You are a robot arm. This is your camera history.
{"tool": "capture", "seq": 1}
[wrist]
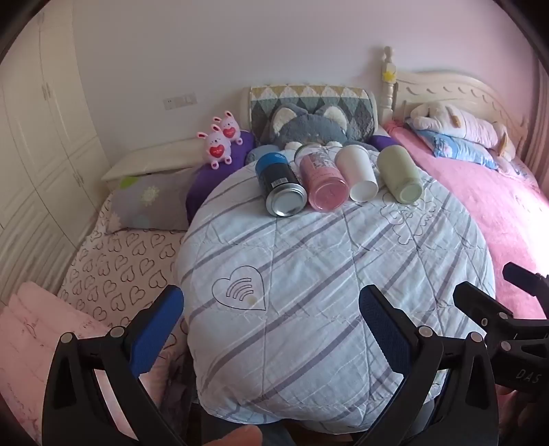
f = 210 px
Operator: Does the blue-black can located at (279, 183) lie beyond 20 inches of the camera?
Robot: no
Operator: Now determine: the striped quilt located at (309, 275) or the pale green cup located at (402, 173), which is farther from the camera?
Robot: the pale green cup
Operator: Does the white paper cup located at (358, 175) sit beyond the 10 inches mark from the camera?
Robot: yes
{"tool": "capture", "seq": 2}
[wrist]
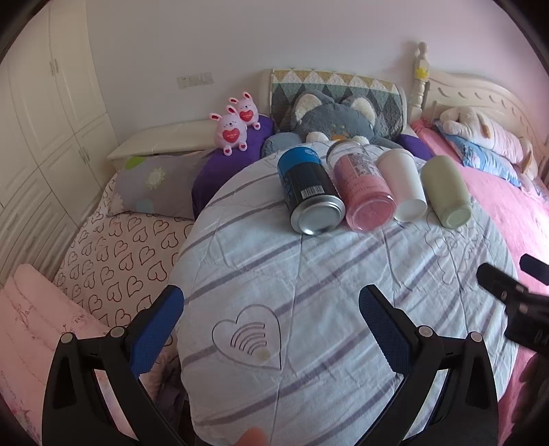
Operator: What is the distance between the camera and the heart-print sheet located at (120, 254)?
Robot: Somewhere near 30.8 inches.
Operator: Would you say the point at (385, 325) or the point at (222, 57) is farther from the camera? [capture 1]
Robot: It's the point at (222, 57).
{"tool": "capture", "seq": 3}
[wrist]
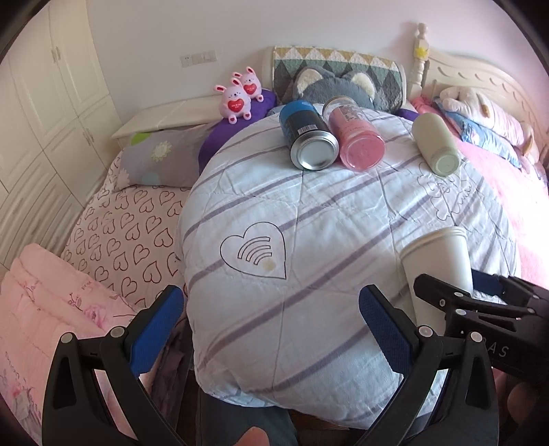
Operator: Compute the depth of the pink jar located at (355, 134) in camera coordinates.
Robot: Close to 9.3 inches.
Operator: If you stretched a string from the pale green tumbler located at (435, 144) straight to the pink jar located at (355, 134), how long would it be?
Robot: approx 6.3 inches
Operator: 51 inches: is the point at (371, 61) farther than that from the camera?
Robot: no
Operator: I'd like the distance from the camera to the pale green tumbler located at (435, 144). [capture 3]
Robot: 9.6 inches or so.
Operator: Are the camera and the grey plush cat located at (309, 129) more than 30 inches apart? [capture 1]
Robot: yes
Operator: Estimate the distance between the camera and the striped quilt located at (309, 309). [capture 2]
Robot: The camera is 7.6 inches from the striped quilt located at (309, 309).
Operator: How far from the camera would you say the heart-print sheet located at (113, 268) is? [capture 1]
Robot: I'd say 32.3 inches.
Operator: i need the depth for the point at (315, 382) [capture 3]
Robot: 5.2 inches, roughly.
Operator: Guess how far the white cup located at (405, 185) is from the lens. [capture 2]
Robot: Maybe 9.4 inches.
